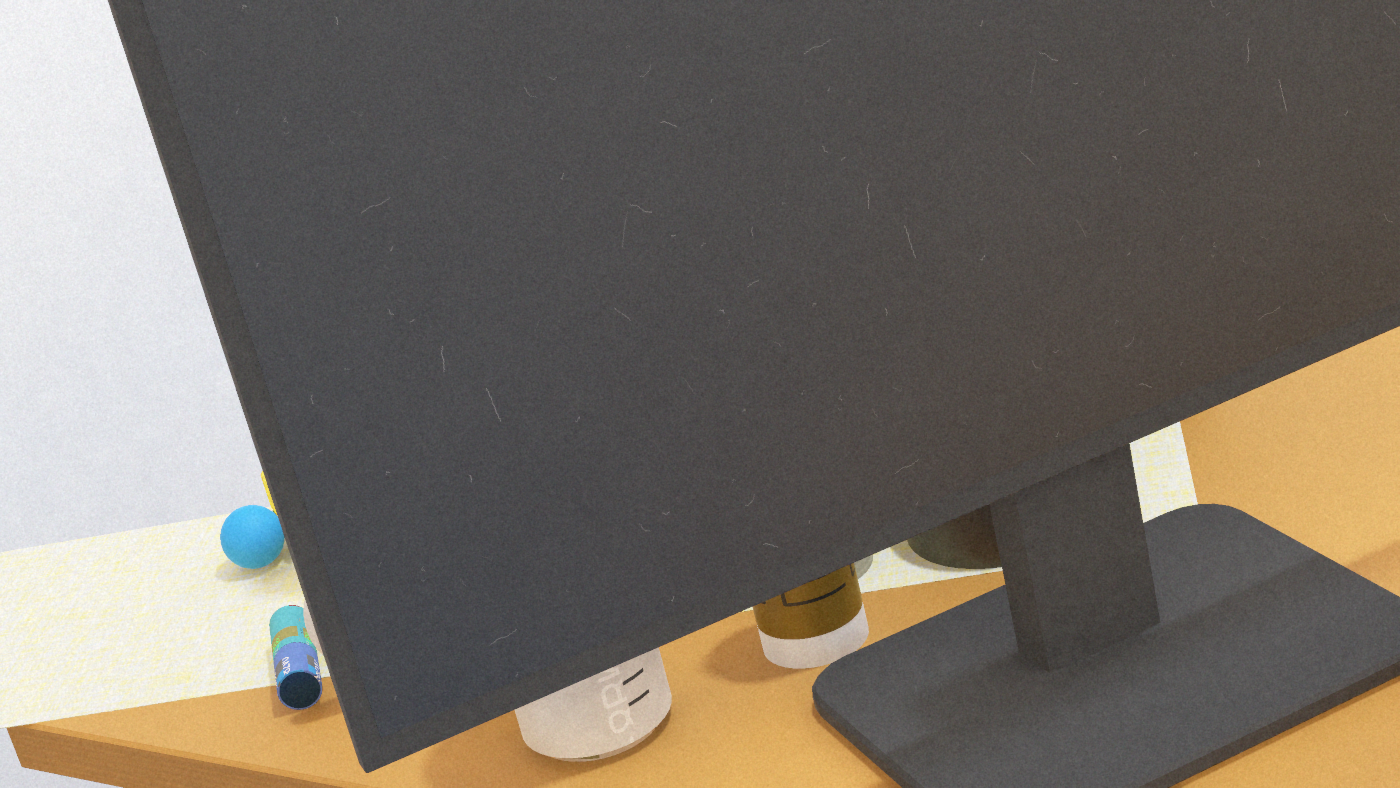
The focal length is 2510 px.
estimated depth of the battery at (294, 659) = 1175 mm
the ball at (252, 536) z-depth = 1304 mm
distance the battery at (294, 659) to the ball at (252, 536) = 144 mm
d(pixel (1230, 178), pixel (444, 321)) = 327 mm
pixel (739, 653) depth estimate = 1131 mm
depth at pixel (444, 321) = 869 mm
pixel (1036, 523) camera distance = 1013 mm
